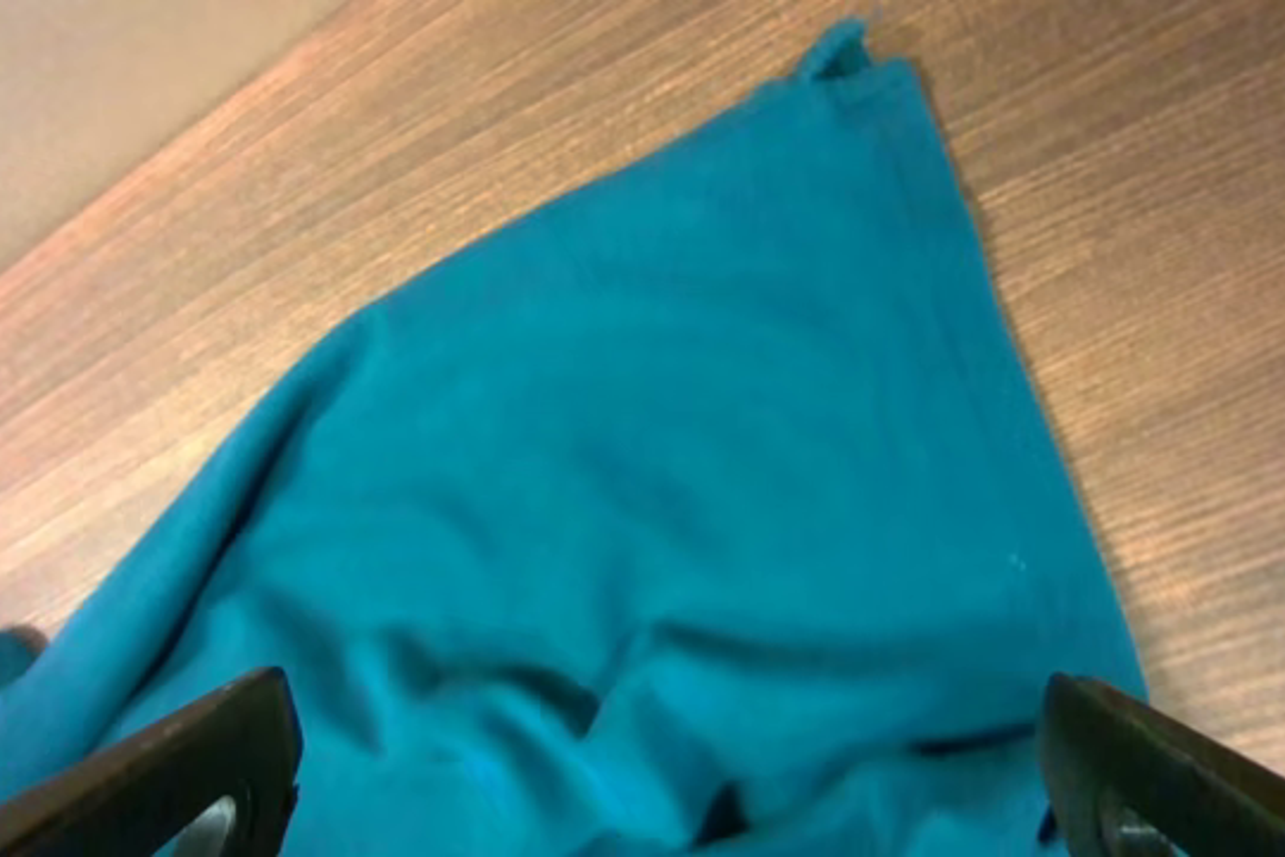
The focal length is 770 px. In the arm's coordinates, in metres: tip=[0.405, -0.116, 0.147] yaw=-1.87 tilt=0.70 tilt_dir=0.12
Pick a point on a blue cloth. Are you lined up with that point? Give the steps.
Blue cloth: at (631, 527)
Going straight down, the gripper lands at: (850, 635)
Error right in the image ≈ -0.075 m
Error up in the image ≈ 0.036 m
Image right, in the arm's axes = (cos(yaw), sin(yaw)) = (cos(-1.87), sin(-1.87)) = (-0.295, -0.956)
Image up, in the arm's axes = (-sin(yaw), cos(yaw)) = (0.956, -0.295)
Move = error right × image right + error up × image up = -0.075 × (-0.295, -0.956) + 0.036 × (0.956, -0.295) = (0.057, 0.061) m
New position = tip + move = (0.405, -0.116) + (0.057, 0.061) = (0.462, -0.055) m
Distance to move = √(0.057² + 0.061²) = 0.083 m
Lined up (within 0.02 m)? 0.083 ≥ 0.02, so no
